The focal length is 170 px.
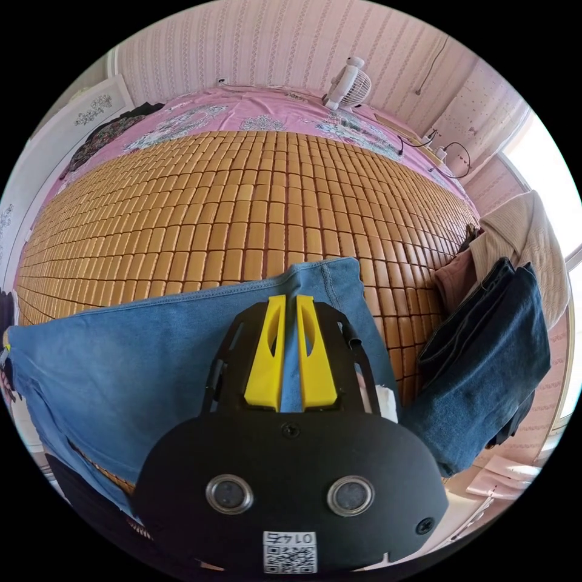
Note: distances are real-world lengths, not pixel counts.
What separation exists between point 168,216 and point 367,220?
0.259 metres

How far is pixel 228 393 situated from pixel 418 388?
0.200m

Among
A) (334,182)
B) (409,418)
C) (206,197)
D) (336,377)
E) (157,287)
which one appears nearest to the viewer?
(336,377)

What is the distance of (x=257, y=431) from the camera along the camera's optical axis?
43mm

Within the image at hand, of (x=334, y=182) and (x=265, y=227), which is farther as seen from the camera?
(x=334, y=182)

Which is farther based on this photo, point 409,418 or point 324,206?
point 324,206

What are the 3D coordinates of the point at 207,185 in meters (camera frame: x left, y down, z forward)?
(0.114, -0.151, 0.183)

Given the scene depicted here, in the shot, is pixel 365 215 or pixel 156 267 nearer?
pixel 156 267

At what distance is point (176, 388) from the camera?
115 mm

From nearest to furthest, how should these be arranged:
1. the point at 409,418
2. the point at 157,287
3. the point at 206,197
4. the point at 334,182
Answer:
the point at 409,418 < the point at 157,287 < the point at 206,197 < the point at 334,182

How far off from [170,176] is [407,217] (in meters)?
0.386

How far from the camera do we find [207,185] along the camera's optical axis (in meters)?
0.183

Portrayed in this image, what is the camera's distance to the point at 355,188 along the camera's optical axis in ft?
0.721

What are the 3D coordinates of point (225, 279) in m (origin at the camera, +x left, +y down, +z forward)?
(0.062, -0.017, 0.153)

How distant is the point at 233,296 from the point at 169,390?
105 millimetres

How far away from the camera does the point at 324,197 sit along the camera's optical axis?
0.664ft

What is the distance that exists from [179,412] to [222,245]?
0.165m

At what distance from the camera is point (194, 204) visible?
173mm

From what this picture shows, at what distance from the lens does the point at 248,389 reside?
6.1cm

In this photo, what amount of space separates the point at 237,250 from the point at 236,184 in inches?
4.15

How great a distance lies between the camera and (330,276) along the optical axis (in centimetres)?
16.5

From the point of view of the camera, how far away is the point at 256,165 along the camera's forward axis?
0.666 ft

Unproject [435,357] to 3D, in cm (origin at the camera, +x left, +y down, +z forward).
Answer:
(-14.3, 5.9, 12.6)
